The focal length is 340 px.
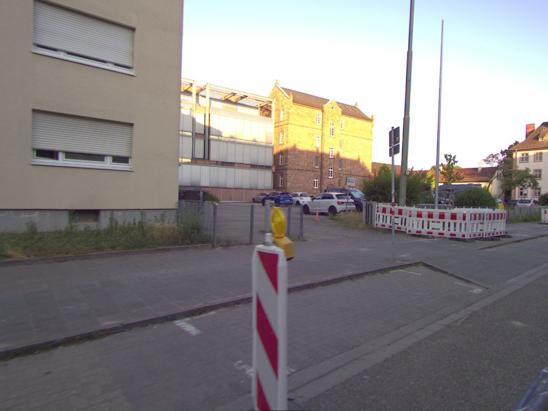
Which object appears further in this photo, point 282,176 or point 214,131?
point 282,176

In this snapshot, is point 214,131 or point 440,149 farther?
point 214,131

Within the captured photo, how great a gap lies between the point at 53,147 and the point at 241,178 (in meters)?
44.5

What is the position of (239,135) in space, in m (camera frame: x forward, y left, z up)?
(53.29, 5.32, 10.56)

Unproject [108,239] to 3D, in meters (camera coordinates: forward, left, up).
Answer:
(8.02, 3.87, -0.77)

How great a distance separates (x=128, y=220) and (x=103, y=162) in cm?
177

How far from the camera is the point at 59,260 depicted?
22.0 feet

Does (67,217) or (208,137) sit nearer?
(67,217)

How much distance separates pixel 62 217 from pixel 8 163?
1.75 m

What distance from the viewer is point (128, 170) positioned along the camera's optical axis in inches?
406

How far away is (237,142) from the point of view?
5310 centimetres

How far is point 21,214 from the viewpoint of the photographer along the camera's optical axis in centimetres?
888

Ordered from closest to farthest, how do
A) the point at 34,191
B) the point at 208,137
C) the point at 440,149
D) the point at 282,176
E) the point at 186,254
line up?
1. the point at 186,254
2. the point at 34,191
3. the point at 440,149
4. the point at 208,137
5. the point at 282,176

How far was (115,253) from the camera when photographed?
733cm

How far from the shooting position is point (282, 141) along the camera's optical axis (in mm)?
60831

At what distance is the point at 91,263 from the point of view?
6609mm

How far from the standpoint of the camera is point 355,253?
8564 millimetres

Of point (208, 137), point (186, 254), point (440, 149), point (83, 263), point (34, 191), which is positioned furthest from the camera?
point (208, 137)

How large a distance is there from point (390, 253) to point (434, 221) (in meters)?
9.38

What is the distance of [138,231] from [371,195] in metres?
12.7

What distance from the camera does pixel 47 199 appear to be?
360 inches

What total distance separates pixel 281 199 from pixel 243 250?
25.2 metres

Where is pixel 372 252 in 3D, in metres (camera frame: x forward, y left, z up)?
(8.78, -2.57, -1.18)
